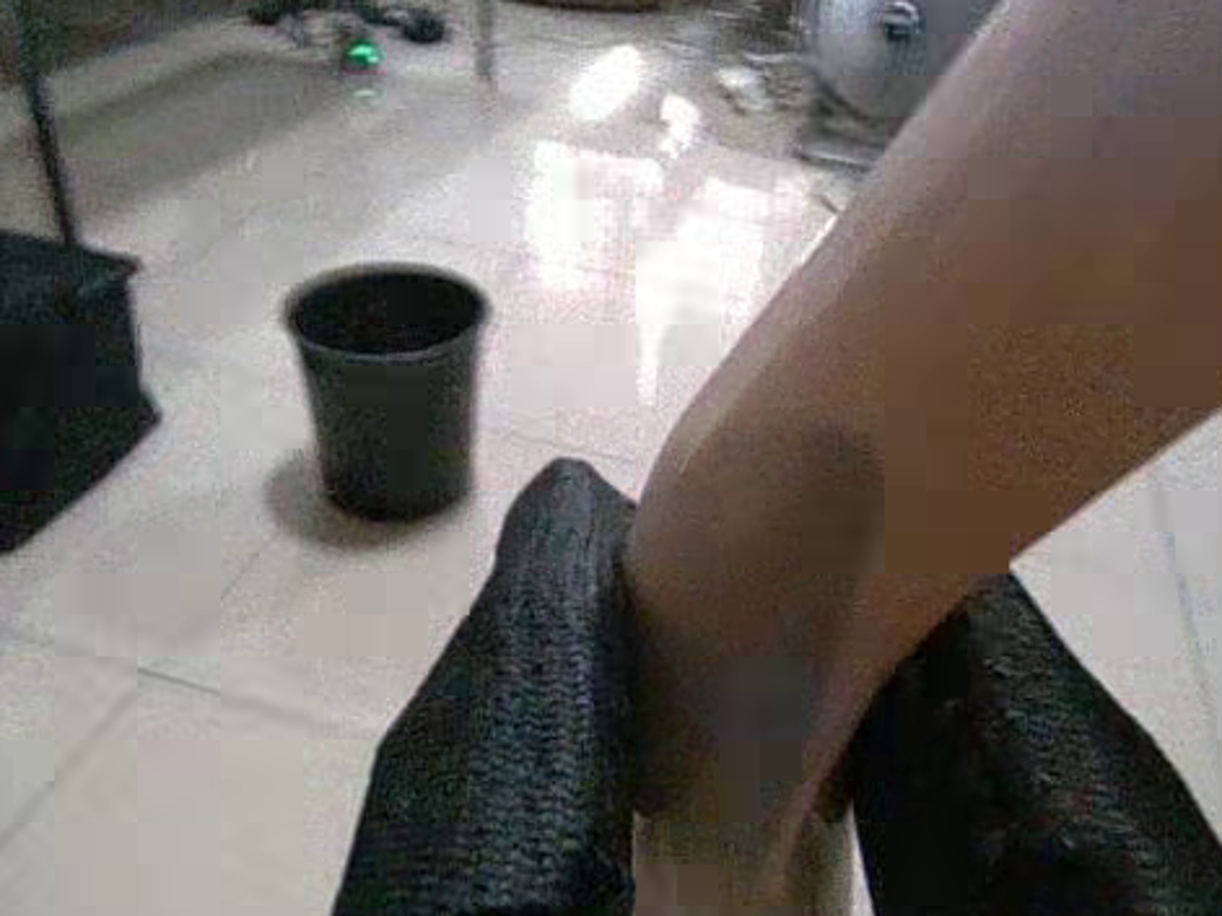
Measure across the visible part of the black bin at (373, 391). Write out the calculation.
Actual span ~ 17.1 cm
Edges: (310, 391), (473, 391)
Span in the image = 473 - 310 = 163 px
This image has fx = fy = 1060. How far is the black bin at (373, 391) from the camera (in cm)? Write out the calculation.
Depth = focal length * actual span / span in the image = 1060 * 17.1 / 163 = 111.2 cm
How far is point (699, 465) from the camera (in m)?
0.070
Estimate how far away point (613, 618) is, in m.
0.071
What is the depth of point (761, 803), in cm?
7.6
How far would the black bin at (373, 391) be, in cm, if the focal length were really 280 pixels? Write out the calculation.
Depth = focal length * actual span / span in the image = 280 * 17.1 / 163 = 29.4 cm
